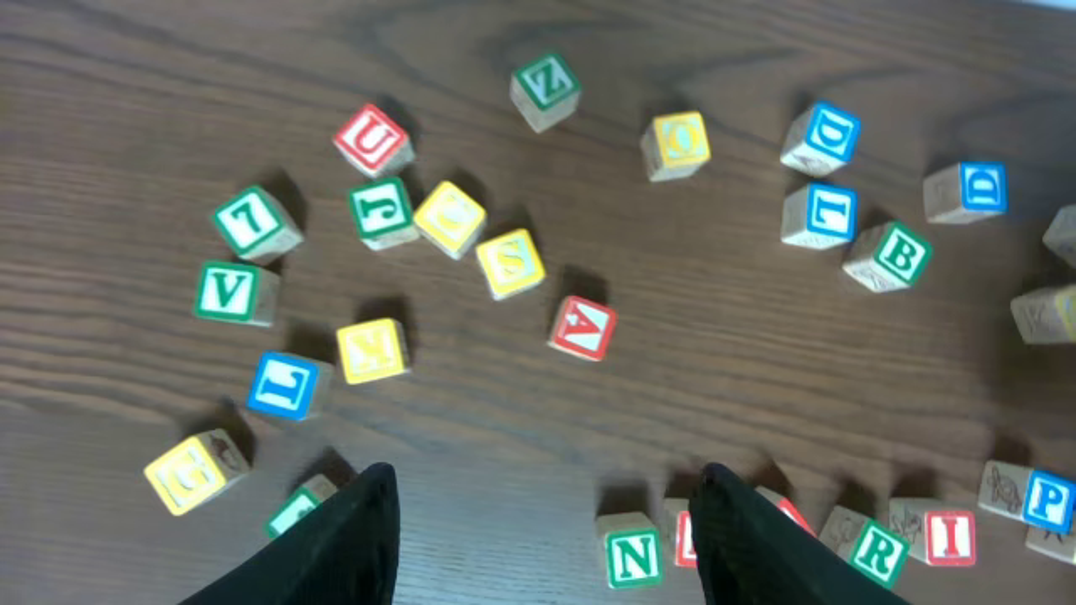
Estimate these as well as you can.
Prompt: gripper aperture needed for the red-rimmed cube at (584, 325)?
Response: Around 3.1 centimeters

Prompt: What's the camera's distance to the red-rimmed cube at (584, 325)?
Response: Around 30.3 centimeters

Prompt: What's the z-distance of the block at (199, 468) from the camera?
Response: Around 27.7 centimeters

